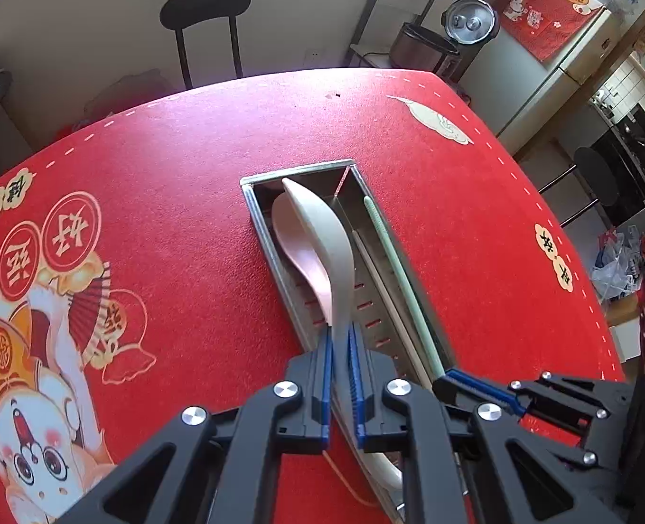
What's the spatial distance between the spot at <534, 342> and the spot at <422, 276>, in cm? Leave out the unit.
17.0

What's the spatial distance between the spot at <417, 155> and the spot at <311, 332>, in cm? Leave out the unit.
26.3

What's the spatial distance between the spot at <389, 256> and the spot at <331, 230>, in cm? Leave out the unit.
10.6

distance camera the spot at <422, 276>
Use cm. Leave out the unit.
25.7

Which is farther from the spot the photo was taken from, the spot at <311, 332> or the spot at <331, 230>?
spot at <311, 332>

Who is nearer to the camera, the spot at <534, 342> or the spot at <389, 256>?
spot at <389, 256>

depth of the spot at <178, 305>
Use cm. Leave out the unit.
19.6

